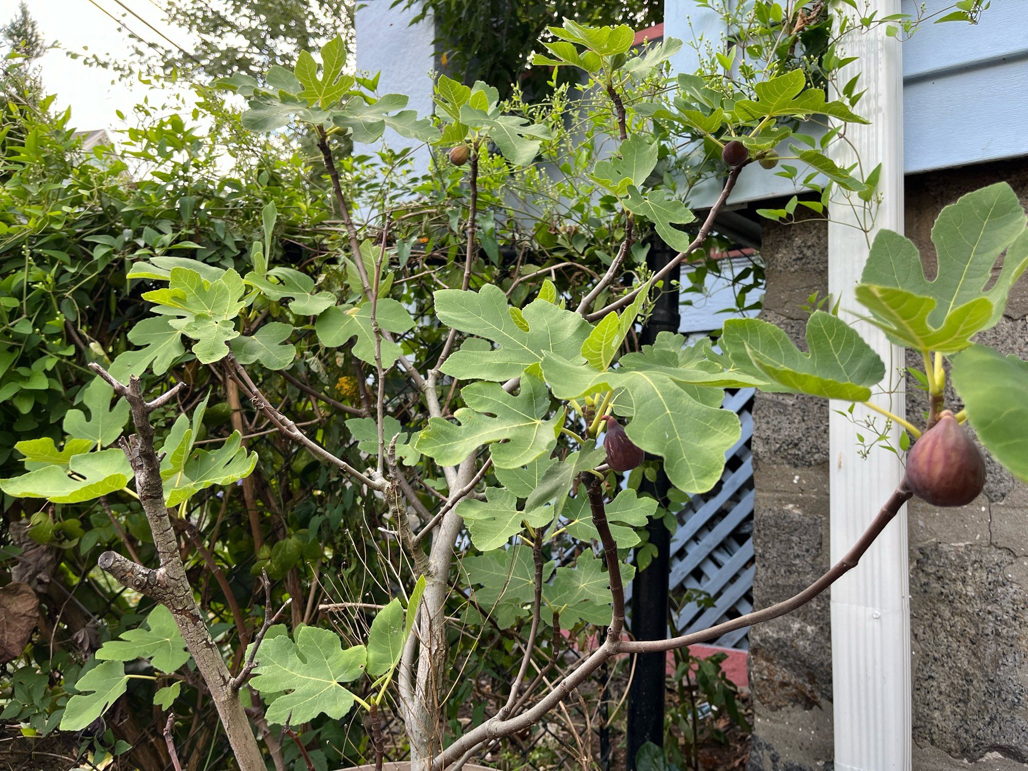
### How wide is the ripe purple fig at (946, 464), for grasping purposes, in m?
roughly 0.042 metres

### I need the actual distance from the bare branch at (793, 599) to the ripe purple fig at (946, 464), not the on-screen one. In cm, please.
15.9 centimetres or so.

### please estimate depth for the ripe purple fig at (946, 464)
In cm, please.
It's roughly 49.2 centimetres from the lens.

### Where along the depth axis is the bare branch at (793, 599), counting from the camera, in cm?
Depth: 60.6 centimetres.

